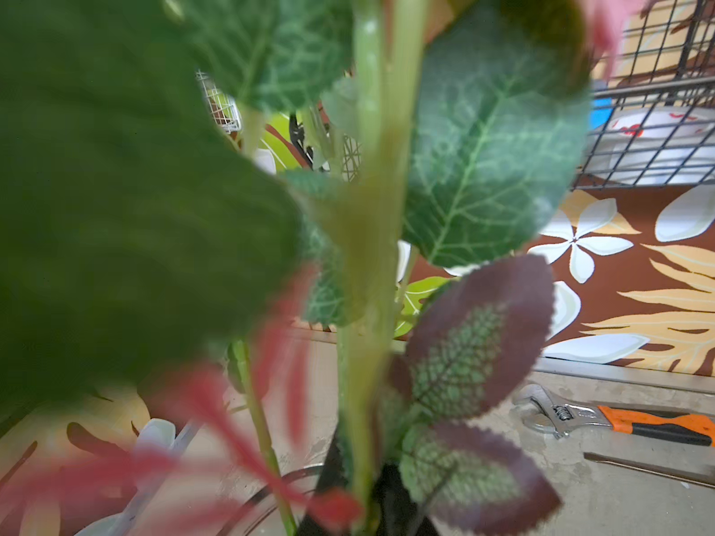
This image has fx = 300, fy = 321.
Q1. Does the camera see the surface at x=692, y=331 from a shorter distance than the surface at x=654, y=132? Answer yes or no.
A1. no

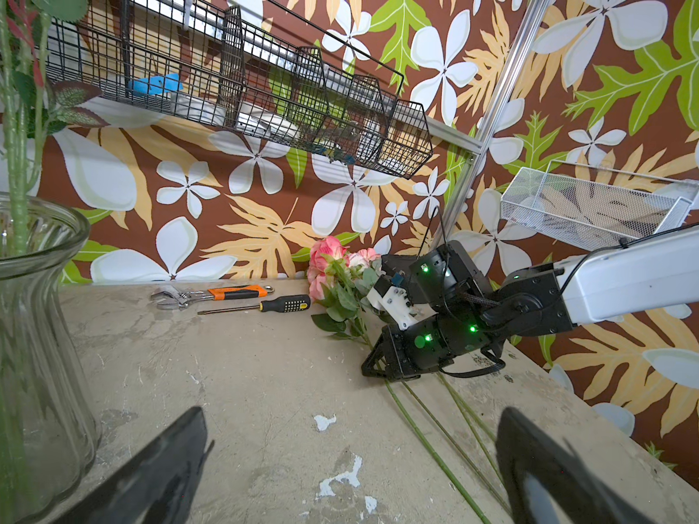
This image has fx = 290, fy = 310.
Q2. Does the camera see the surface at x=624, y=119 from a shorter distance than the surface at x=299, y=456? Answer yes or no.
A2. no

